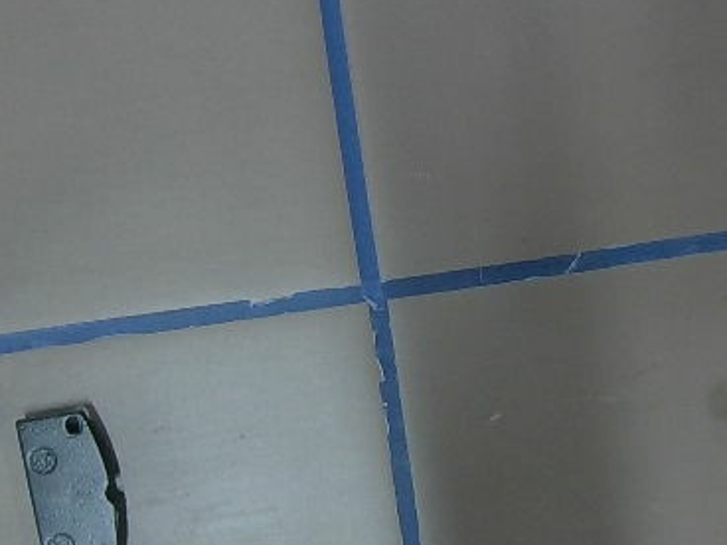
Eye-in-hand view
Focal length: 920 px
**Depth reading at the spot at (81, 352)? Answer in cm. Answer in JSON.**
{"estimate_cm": 47.8}

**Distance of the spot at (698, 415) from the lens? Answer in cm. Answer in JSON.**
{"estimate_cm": 46.8}

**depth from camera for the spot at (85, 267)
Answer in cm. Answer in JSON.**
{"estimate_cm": 47.7}

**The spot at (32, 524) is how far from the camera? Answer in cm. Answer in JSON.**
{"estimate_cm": 48.1}

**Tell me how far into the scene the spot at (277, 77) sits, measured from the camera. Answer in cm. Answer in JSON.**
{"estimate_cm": 47.1}

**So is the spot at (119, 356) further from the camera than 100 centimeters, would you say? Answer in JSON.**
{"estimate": false}

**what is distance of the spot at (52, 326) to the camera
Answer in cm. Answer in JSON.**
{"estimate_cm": 47.8}

